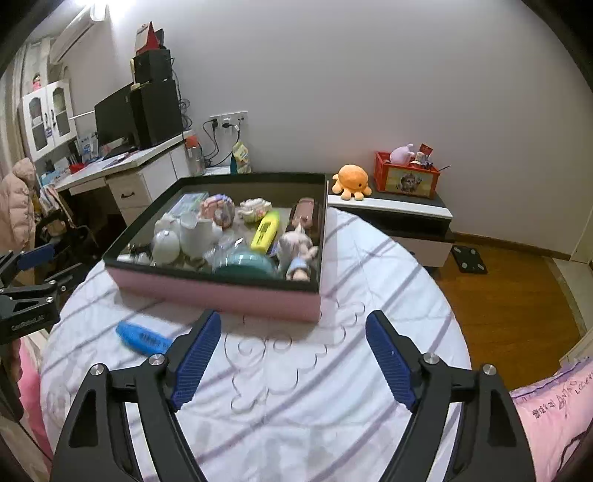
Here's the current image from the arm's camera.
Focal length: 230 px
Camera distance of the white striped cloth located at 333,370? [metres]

0.177 metres

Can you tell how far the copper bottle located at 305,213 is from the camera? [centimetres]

28.5 centimetres

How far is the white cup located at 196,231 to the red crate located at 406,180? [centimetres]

107.7 centimetres

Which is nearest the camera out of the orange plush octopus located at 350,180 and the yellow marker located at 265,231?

The yellow marker

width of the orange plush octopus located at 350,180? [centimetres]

16.2 centimetres

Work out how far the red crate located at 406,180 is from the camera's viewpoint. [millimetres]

1010 millimetres

